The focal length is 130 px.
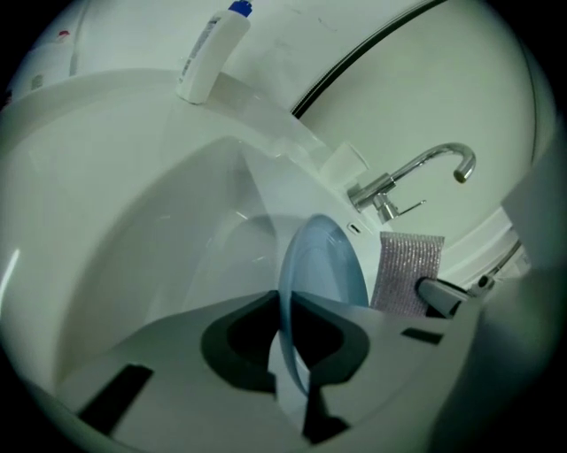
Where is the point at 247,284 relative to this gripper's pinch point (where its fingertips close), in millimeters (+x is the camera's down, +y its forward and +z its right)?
(28, 69, -58)

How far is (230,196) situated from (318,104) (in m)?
0.368

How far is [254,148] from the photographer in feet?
0.554

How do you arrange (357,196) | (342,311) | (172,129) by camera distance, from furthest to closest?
(357,196), (172,129), (342,311)

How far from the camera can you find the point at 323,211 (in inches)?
9.87

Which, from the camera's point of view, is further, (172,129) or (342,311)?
(172,129)

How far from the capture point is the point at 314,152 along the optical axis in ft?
0.813

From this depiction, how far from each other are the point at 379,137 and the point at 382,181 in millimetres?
234

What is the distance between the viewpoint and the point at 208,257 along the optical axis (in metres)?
0.164

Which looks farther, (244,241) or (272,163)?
(244,241)

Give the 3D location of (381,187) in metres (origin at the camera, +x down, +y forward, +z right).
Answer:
(-0.090, 0.251, 0.220)

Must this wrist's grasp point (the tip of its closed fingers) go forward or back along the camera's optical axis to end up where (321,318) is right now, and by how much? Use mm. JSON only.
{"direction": "back", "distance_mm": 45}

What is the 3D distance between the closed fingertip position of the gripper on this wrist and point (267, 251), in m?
0.119

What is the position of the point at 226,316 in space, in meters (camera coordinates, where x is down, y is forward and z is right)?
(0.048, 0.061, -0.030)

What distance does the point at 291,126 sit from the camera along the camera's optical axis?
22.1 centimetres

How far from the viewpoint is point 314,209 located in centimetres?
24.6

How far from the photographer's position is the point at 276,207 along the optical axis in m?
0.236

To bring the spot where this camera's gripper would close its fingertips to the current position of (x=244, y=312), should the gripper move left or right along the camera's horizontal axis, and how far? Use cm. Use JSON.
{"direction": "left", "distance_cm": 2.9}

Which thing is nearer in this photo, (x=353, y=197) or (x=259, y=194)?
(x=259, y=194)

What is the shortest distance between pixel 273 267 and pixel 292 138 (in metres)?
0.246

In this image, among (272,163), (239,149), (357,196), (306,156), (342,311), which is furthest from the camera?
(357,196)

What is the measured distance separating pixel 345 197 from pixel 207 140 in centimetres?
28.1

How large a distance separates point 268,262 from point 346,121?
17.69 inches

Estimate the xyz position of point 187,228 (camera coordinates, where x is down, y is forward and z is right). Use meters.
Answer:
(0.002, 0.148, -0.120)

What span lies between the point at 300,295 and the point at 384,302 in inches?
5.67

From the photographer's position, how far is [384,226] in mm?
407

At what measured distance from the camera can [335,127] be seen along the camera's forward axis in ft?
1.107
